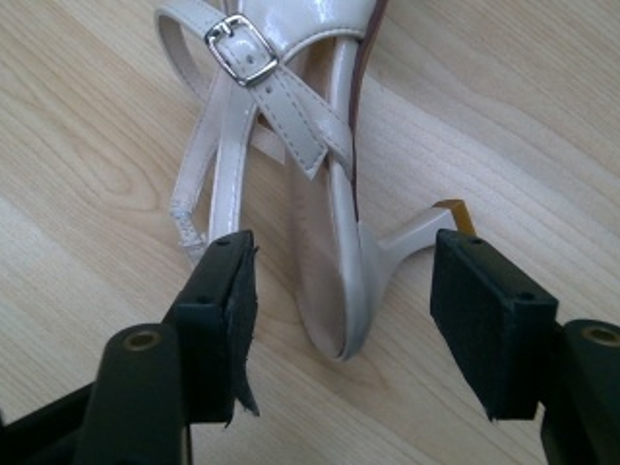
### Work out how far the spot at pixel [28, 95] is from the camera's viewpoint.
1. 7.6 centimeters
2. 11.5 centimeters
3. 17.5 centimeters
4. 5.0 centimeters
3. 17.5 centimeters

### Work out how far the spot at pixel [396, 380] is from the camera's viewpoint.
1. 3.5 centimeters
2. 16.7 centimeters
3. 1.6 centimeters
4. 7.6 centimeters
2. 16.7 centimeters

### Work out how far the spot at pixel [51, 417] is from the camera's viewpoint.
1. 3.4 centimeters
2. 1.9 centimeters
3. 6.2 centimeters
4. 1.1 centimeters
3. 6.2 centimeters

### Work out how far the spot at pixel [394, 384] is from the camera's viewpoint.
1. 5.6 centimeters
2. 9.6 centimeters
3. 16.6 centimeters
3. 16.6 centimeters

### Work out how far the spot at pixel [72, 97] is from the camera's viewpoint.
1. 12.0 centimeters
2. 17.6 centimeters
2. 17.6 centimeters

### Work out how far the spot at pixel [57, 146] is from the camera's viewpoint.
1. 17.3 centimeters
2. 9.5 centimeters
1. 17.3 centimeters

